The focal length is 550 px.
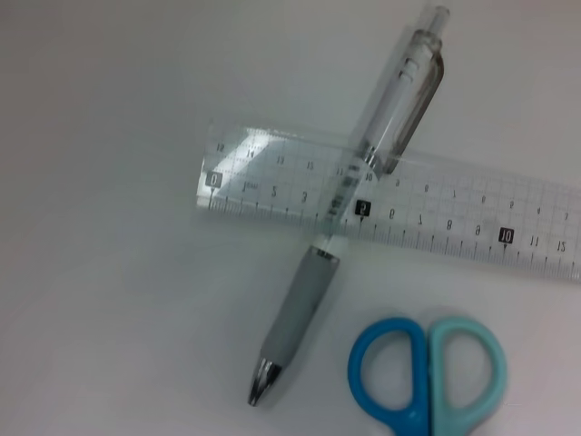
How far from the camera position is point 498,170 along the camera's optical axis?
0.639 ft

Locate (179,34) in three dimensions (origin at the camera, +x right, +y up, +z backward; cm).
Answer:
(-4.2, 6.6, -19.7)

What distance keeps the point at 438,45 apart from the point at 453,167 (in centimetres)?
4.3

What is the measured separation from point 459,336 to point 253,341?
71 mm

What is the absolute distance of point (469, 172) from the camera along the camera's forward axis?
19.1cm

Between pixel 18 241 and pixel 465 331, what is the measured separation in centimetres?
15.6

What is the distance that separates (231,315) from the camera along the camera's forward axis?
18.9 centimetres

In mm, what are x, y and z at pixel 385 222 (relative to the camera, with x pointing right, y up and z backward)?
(30, -1, -184)

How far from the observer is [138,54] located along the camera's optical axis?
7.72 inches

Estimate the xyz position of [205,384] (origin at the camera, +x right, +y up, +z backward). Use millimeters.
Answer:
(-31, -56, -187)

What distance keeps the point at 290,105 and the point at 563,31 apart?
10.2cm

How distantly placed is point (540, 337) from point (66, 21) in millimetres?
199

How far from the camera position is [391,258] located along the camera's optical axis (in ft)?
0.629

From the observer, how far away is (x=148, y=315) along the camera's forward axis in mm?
189

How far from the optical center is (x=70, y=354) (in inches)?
7.37

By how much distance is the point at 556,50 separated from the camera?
19.9 cm

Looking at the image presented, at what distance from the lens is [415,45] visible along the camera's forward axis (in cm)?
19.2

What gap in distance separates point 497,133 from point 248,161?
89mm
